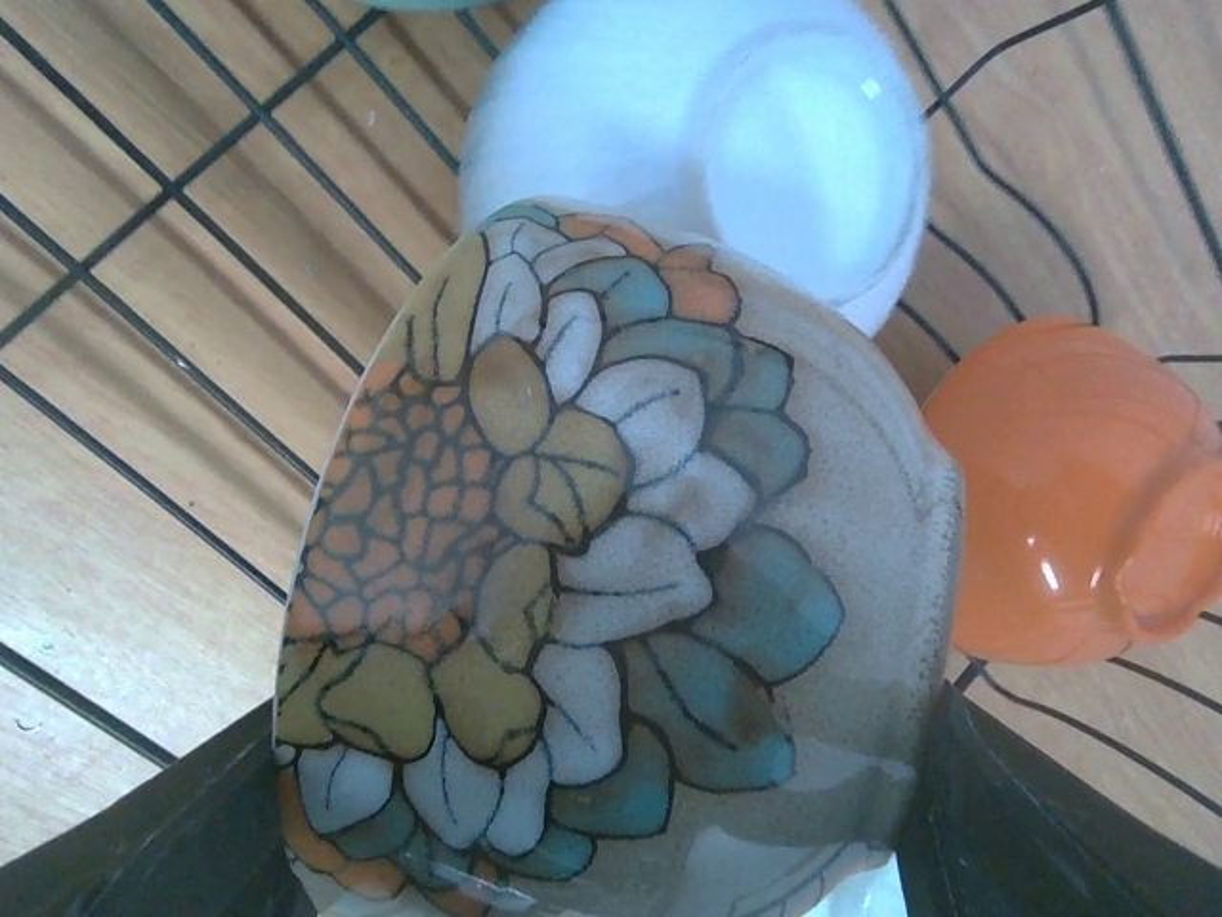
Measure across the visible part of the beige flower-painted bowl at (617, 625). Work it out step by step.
Physical span ~ 6.6 cm
Opposite edges: (306, 537), (948, 634)
Apparent span = sqrt((948 - 306)**2 + (634 - 537)**2) = 649 px
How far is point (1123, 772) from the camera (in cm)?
35.3
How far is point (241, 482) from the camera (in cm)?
20.0
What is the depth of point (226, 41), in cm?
18.1
